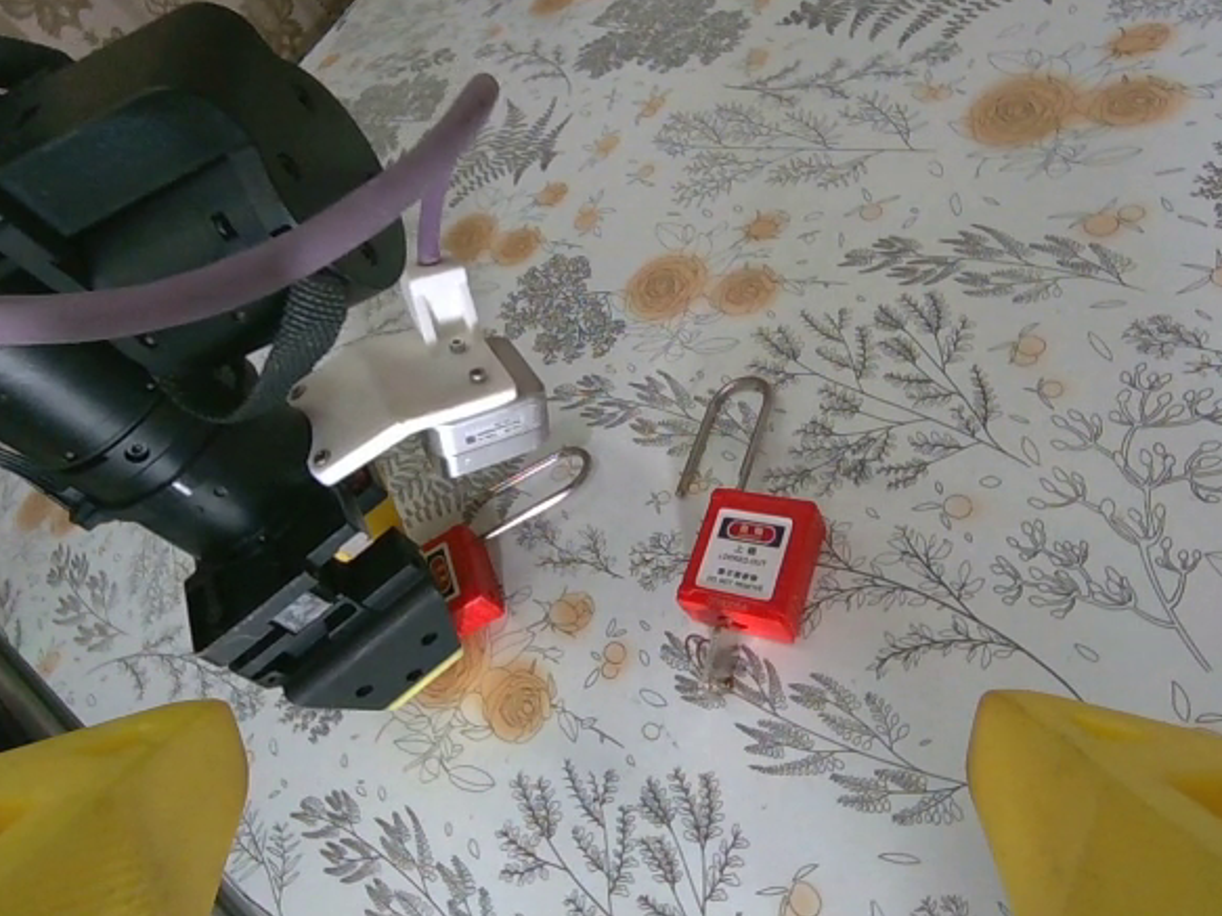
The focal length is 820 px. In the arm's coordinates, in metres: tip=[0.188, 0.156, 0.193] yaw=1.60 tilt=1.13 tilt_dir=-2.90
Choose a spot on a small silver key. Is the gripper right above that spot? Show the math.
Small silver key: pixel (711, 657)
Where the gripper would land: (875, 906)
Gap right in the picture ≈ -0.033 m
Gap up in the picture ≈ 0.070 m
Picture right, in the arm's axes = (cos(yaw), sin(yaw)) = (cos(1.60), sin(1.60)) = (-0.029, 1.000)
Picture up, in the arm's axes = (-sin(yaw), cos(yaw)) = (-1.000, -0.029)
Move = gap right × picture right + gap up × picture up = -0.033 × (-0.029, 1.000) + 0.070 × (-1.000, -0.029) = (-0.069, -0.035) m
New position = tip + move = (0.188, 0.156) + (-0.069, -0.035) = (0.119, 0.121) m
Distance to move = √((-0.069)² + (-0.035)²) = 0.077 m
Lined up (within 0.02 m)? 0.077 ≥ 0.02, so no
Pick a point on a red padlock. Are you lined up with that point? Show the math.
Red padlock: pixel (464, 577)
Where the gripper would land: (875, 906)
Gap right in the picture ≈ -0.130 m
Gap up in the picture ≈ 0.119 m
Picture right, in the arm's axes = (cos(yaw), sin(yaw)) = (cos(1.60), sin(1.60)) = (-0.029, 1.000)
Picture up, in the arm's axes = (-sin(yaw), cos(yaw)) = (-1.000, -0.029)
Move = gap right × picture right + gap up × picture up = -0.130 × (-0.029, 1.000) + 0.119 × (-1.000, -0.029) = (-0.115, -0.133) m
New position = tip + move = (0.188, 0.156) + (-0.115, -0.133) = (0.073, 0.023) m
Distance to move = √((-0.115)² + (-0.133)²) = 0.176 m
Lined up (within 0.02 m)? 0.176 ≥ 0.02, so no
